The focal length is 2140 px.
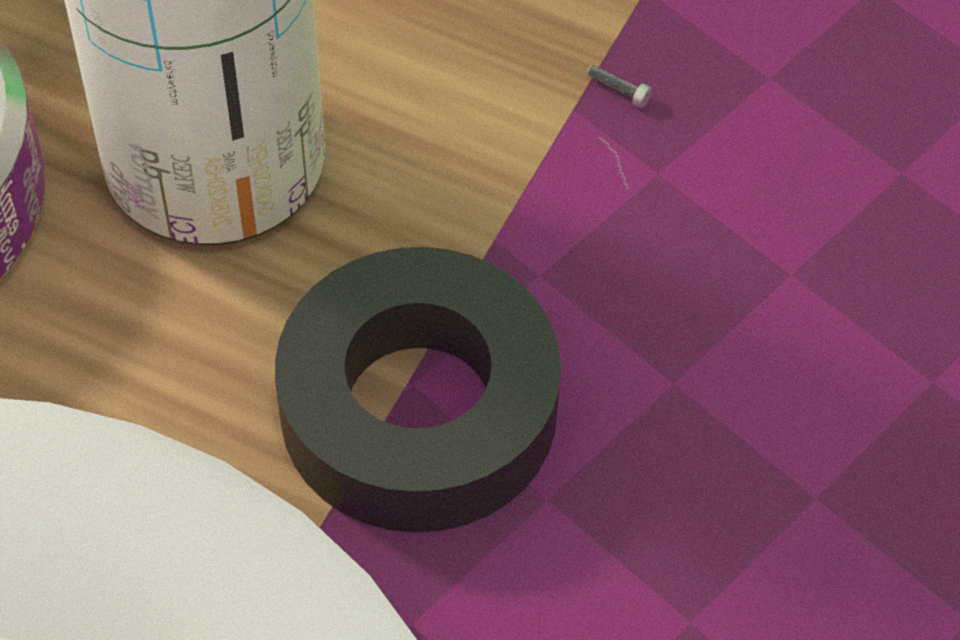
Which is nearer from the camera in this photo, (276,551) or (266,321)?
(276,551)

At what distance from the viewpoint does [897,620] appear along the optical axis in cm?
45.5

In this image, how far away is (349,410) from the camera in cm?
45.9

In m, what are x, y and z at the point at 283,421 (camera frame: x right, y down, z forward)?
(-0.043, 0.022, 0.464)

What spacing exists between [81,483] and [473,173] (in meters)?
0.125

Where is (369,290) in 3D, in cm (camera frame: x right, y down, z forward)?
(-2.5, -0.7, 47.6)

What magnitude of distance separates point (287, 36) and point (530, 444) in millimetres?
101

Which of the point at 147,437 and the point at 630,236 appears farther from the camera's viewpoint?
the point at 630,236

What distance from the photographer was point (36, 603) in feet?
1.467

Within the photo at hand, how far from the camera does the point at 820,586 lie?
459 millimetres

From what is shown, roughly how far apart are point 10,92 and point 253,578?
0.418 feet

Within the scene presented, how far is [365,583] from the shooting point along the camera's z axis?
442 mm

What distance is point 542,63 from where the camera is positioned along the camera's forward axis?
1.758 feet

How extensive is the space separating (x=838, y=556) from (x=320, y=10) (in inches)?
7.61

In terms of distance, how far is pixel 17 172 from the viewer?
48.2cm

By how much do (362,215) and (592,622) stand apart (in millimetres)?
117

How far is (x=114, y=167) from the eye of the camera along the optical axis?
49.0 centimetres

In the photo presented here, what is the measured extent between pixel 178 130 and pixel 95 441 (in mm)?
69

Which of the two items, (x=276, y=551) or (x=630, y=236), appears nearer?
(x=276, y=551)

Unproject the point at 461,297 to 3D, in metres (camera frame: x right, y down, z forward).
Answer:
(-0.004, -0.005, 0.475)

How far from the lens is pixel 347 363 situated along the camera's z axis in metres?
0.471
